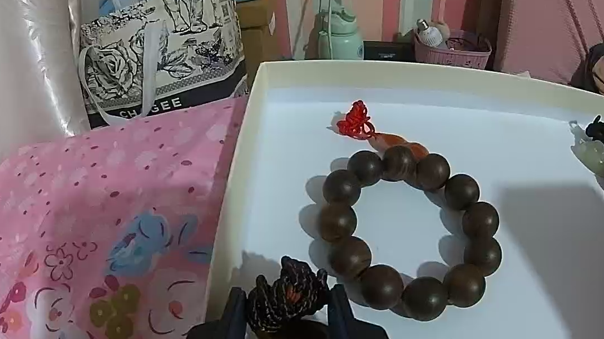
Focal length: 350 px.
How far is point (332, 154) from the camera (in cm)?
20.1
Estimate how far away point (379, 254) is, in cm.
16.0
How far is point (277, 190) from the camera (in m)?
0.188
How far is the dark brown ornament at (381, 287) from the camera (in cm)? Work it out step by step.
Real span: about 1.9 cm
Edges: (381, 264), (381, 309)
Apparent span = 309 - 264 = 45 px
Depth = focal length * real span / apparent span = 350 * 1.9 / 45 = 14.8 cm
